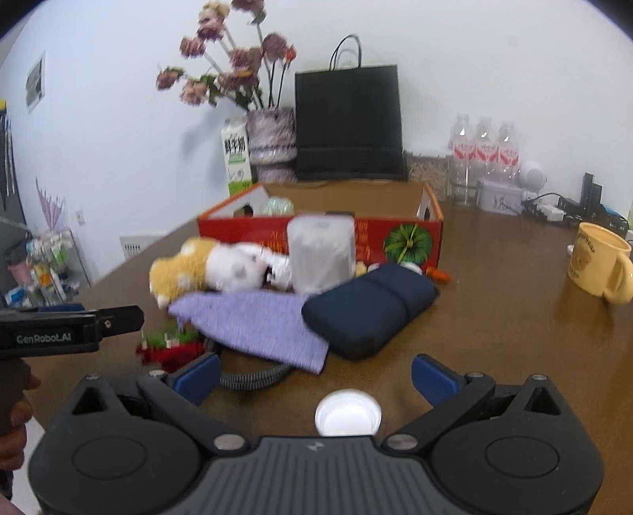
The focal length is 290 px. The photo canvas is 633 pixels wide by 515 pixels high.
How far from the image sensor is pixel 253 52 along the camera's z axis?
0.487 m

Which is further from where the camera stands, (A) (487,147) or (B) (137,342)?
(A) (487,147)

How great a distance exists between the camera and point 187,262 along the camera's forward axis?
316 millimetres

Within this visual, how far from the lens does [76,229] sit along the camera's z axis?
1.294 m

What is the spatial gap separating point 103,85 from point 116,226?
27.17 inches

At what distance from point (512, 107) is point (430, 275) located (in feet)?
1.998

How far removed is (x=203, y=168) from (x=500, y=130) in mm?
911

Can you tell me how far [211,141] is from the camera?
83.2 cm

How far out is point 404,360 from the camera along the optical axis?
9.13 inches

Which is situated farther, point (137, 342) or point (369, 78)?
point (369, 78)

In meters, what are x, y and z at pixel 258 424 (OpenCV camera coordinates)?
(-0.041, 0.097, 0.189)

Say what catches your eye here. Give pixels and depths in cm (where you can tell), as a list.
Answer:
- dark coiled cable (253, 378)
- white bottle cap (348, 417): 17.1 cm
- yellow mug (599, 264)

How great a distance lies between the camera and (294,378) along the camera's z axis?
226mm

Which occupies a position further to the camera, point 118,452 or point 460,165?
point 460,165

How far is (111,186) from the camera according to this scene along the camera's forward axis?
1.053 m

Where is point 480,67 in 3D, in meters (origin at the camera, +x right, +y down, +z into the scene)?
(0.413, -0.552, 0.504)

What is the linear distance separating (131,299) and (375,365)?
1.083ft

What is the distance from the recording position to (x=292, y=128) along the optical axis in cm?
67.2
